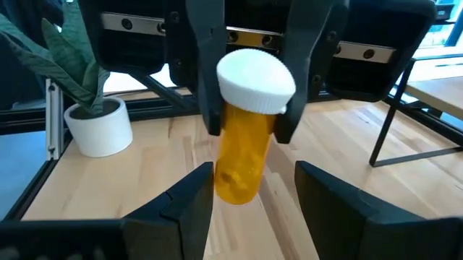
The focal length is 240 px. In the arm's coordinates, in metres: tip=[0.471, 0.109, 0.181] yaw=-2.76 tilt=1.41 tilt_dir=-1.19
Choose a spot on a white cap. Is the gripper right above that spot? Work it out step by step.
White cap: pixel (257, 79)
Going straight down, the gripper lands at: (259, 170)
Offset right in the image ≈ -0.001 m
Offset up in the image ≈ -0.004 m
Image right, in the arm's axes = (cos(yaw), sin(yaw)) = (cos(-2.76), sin(-2.76)) = (-0.928, -0.372)
Image up, in the arm's axes = (-sin(yaw), cos(yaw)) = (0.372, -0.928)
Move = offset right * image right + offset up * image up = -0.001 * (-0.928, -0.372) + (-0.004) * (0.372, -0.928) = (-0.001, 0.004) m
Target = tip + move = (0.471, 0.109) + (-0.001, 0.004) = (0.470, 0.113) m
Distance to move = sqrt((-0.001)^2 + 0.004^2) = 0.004 m
Lined up (within 0.02 m)? 0.004 < 0.02, so yes
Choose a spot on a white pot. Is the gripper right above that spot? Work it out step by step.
White pot: pixel (98, 123)
Going straight down, the gripper lands at: (259, 170)
Offset right in the image ≈ -0.242 m
Offset up in the image ≈ 0.253 m
Image right, in the arm's axes = (cos(yaw), sin(yaw)) = (cos(-2.76), sin(-2.76)) = (-0.928, -0.372)
Image up, in the arm's axes = (-sin(yaw), cos(yaw)) = (0.372, -0.928)
Move = offset right * image right + offset up * image up = -0.242 * (-0.928, -0.372) + 0.253 * (0.372, -0.928) = (0.319, -0.145) m
Target = tip + move = (0.471, 0.109) + (0.319, -0.145) = (0.790, -0.036) m
Distance to move = sqrt(0.319^2 + (-0.145)^2) = 0.350 m
Lined up (within 0.02 m)? 0.350 >= 0.02, so no
